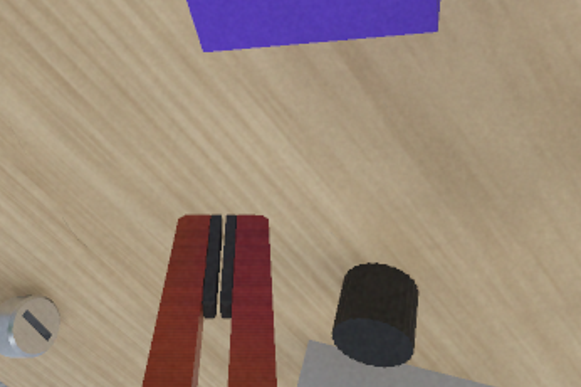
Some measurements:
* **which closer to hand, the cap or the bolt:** The cap
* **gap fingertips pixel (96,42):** 124 mm
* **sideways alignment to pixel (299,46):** 20 mm to the right
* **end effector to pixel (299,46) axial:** 86 mm
